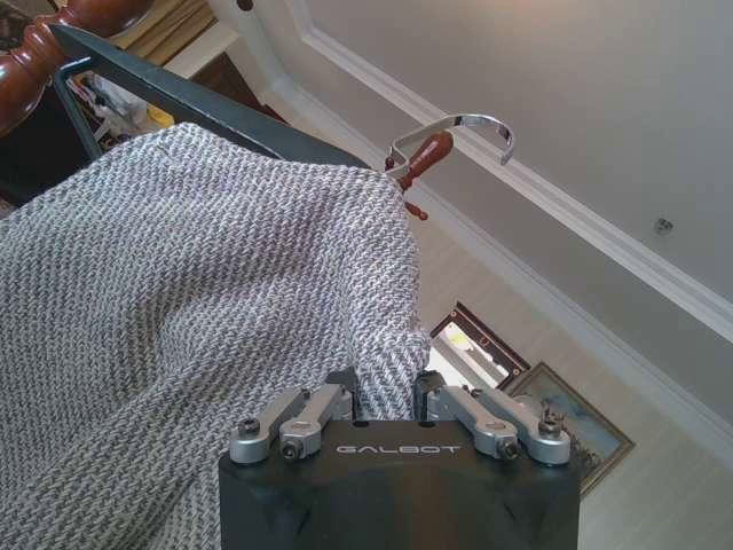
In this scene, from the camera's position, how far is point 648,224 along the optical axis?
7.751 ft

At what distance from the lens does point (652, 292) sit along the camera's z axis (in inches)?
100.68

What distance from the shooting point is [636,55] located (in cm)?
173.2

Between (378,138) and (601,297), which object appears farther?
(378,138)

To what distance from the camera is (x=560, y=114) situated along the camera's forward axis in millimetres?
2292

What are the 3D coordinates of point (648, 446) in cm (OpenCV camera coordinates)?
(197.8, 115.6, 306.0)

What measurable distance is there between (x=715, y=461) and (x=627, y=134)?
235.9 cm

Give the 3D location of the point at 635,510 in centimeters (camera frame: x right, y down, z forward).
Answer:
(181.1, 153.7, 294.3)

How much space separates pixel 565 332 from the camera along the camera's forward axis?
3481mm

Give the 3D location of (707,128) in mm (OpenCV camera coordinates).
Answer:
(1331, -577, 1712)

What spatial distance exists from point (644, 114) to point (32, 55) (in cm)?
212.2

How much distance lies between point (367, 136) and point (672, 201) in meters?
3.044

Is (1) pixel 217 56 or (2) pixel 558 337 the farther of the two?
(1) pixel 217 56

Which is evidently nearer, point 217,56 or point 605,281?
point 605,281

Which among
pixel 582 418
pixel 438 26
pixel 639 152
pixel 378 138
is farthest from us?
pixel 378 138

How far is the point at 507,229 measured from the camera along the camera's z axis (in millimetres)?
3471

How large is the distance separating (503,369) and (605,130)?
192.6cm

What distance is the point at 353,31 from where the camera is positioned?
3.412 meters

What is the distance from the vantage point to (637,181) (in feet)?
7.236

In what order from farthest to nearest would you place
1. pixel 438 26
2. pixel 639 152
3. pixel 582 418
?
pixel 582 418 > pixel 438 26 > pixel 639 152

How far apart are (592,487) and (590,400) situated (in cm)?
58.8

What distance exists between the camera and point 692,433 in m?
3.032

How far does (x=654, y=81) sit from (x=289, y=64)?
13.078 ft
